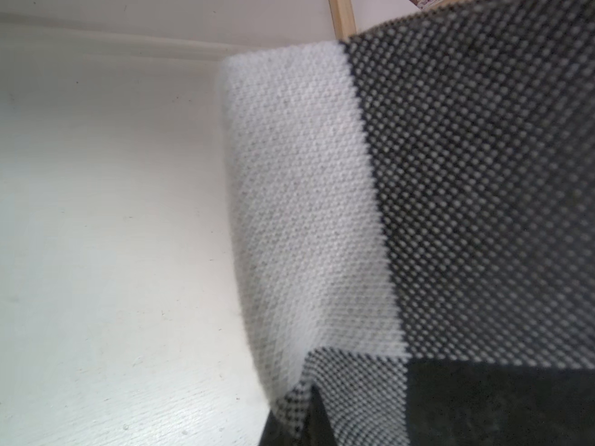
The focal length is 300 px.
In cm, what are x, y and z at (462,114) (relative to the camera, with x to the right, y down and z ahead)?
(3.4, -2.1, 6.2)

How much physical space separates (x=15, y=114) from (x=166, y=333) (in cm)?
16.8

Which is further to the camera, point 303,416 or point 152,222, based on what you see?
point 152,222

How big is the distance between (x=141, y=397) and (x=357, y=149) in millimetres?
241

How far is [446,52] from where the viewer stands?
62 mm

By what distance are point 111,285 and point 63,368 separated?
5.3 centimetres

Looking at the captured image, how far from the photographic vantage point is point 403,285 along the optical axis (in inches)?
3.04

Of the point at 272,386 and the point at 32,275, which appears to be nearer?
the point at 272,386

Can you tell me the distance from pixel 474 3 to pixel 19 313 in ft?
0.818

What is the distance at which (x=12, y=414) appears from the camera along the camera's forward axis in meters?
0.175

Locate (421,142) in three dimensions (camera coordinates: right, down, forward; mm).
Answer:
(27, -16, 66)

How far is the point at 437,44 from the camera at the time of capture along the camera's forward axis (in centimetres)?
6.3

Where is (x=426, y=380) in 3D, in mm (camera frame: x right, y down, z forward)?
(35, 40, 82)

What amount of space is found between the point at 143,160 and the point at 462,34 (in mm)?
231

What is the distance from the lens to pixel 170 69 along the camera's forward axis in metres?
0.254

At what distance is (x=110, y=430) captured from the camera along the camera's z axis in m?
0.207

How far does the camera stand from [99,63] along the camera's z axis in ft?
0.727

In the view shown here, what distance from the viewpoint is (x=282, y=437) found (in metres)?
0.071

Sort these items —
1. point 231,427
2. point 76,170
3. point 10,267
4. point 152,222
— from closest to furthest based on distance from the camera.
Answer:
point 10,267, point 76,170, point 152,222, point 231,427

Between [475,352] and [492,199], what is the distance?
0.120 feet

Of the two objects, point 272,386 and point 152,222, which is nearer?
point 272,386

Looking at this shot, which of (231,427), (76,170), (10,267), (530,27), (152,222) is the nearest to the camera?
(530,27)

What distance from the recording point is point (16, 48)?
0.631 feet
